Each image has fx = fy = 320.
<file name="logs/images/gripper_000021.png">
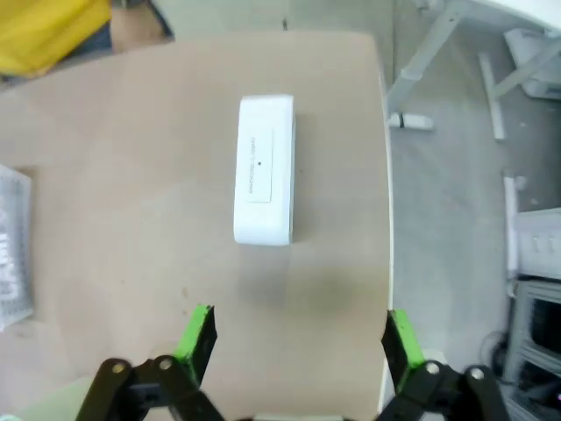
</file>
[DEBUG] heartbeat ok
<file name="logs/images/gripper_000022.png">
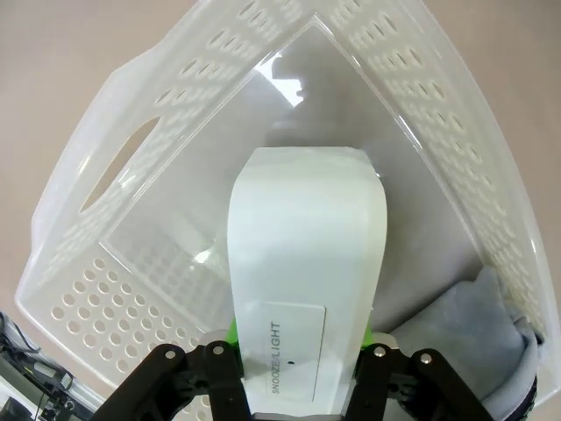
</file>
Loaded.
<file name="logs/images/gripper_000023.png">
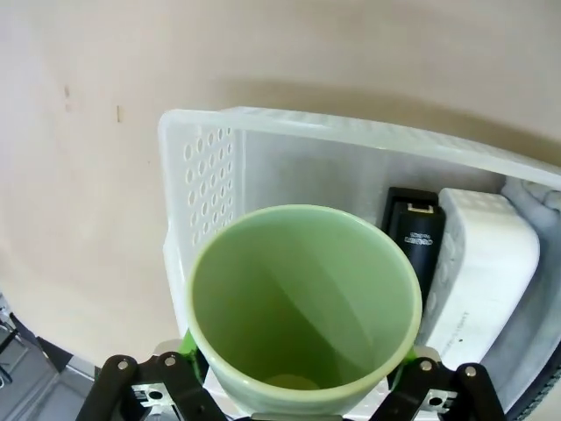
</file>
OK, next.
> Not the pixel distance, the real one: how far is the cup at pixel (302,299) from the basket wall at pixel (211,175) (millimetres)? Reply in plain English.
The straight-line distance between the cup at pixel (302,299) and the basket wall at pixel (211,175) is 81 mm.
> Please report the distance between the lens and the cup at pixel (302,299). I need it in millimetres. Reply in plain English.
The depth at the cup at pixel (302,299) is 142 mm.
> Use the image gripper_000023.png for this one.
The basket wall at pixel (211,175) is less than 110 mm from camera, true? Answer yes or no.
No.
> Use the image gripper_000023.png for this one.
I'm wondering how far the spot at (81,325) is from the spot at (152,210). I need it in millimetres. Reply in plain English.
distance from the spot at (152,210) to the spot at (81,325) is roughly 268 mm
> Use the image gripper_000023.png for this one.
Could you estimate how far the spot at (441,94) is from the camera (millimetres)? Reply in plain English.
In camera coordinates, the spot at (441,94) has a depth of 162 mm.
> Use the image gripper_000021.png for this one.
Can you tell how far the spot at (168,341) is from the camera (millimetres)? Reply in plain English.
The spot at (168,341) appears at a camera distance of 331 mm.
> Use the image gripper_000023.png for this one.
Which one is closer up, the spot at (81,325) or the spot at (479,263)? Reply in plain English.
Of the spot at (81,325) and the spot at (479,263), the one in front from the camera's view is the spot at (479,263).
